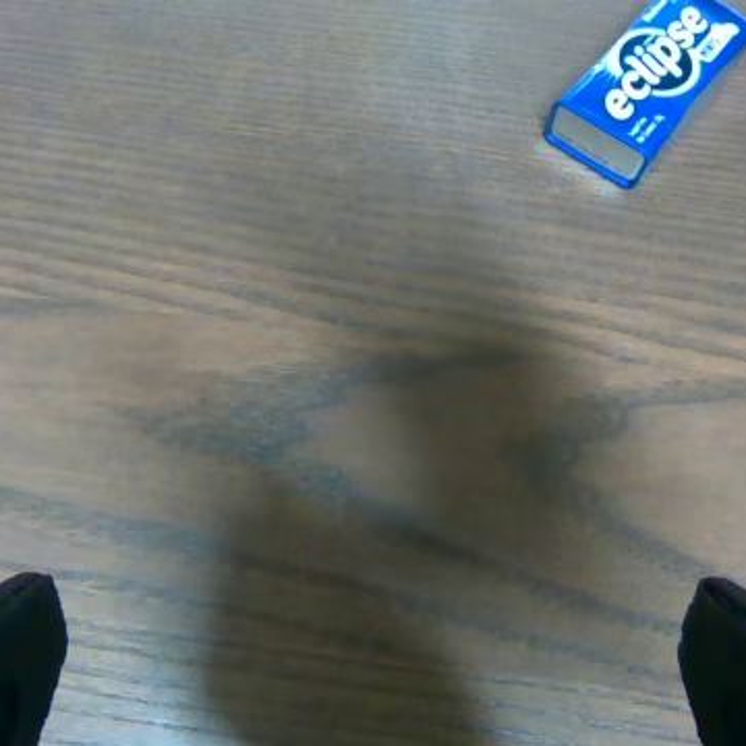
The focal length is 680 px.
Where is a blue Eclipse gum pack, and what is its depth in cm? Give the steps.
Position in the image: (614, 121)
Edge pixels: (611, 50), (686, 111)
Span in the image = sqrt((686 - 611)**2 + (111 - 50)**2) = 97 px
True span ~ 3.4 cm
Distance from the camera = focal length * true span / span in the image = 680 * 3.4 / 97 = 23.8 cm
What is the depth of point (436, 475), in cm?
20.4
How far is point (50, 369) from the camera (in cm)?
21.6
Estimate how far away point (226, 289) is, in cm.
22.7
